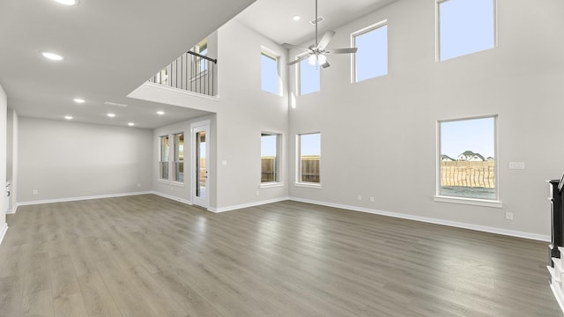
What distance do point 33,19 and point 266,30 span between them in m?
5.42

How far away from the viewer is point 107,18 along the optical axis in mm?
1986

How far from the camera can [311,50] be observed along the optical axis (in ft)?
14.0

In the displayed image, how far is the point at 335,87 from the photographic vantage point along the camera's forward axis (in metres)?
6.38

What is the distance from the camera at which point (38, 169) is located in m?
6.60

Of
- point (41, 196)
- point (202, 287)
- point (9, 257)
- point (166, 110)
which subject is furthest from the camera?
point (41, 196)

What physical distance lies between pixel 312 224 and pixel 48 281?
12.2 ft

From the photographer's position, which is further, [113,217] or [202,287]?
[113,217]

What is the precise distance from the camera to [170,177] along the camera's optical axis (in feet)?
25.3

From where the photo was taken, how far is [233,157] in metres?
6.06

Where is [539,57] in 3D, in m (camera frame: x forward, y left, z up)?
(3.82, -4.14, 1.62)

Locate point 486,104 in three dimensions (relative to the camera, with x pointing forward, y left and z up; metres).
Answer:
(4.25, -3.66, 0.97)

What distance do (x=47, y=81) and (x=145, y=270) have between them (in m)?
3.27

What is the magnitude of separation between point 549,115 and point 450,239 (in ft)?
8.11

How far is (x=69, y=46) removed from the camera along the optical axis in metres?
2.46

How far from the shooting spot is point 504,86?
4.09 metres

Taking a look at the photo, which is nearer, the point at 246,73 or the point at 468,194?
the point at 468,194

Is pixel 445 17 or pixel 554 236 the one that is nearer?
pixel 554 236

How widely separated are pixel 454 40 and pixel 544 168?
109 inches

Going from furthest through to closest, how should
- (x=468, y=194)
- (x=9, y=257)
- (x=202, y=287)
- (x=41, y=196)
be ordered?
1. (x=41, y=196)
2. (x=468, y=194)
3. (x=9, y=257)
4. (x=202, y=287)

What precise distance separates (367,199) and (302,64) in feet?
14.6

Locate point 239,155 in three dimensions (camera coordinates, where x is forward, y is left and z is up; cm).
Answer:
(618, 111, 8)

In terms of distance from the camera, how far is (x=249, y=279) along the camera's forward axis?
2535mm
